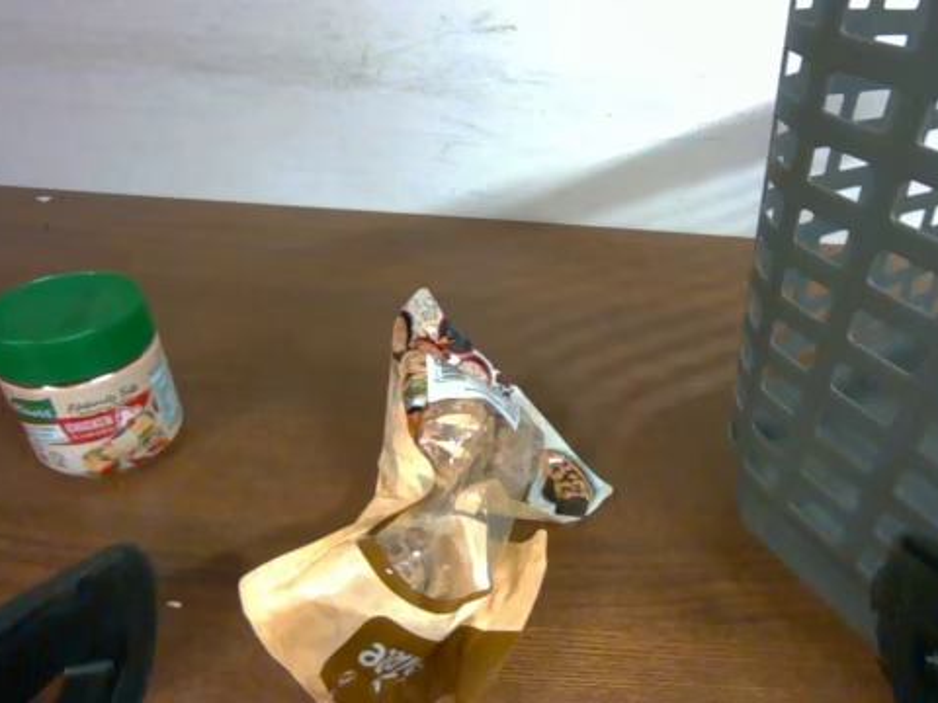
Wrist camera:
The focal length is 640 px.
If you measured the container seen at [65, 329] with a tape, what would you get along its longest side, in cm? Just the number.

9.9

